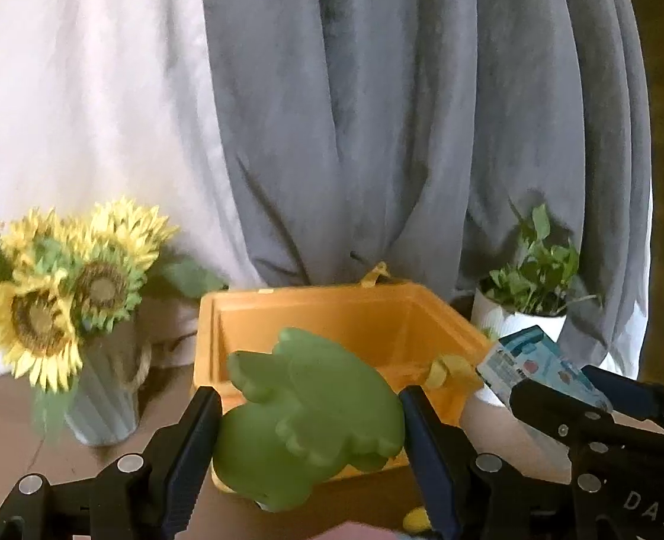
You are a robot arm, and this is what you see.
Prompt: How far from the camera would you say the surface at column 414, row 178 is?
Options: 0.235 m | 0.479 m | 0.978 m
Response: 0.479 m

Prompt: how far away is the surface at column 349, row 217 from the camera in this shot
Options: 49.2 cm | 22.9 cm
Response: 49.2 cm

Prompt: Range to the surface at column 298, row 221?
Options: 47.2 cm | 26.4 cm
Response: 47.2 cm

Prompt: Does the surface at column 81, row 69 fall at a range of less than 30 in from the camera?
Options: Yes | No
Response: Yes

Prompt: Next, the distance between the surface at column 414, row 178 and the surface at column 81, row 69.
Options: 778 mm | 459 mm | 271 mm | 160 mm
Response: 459 mm

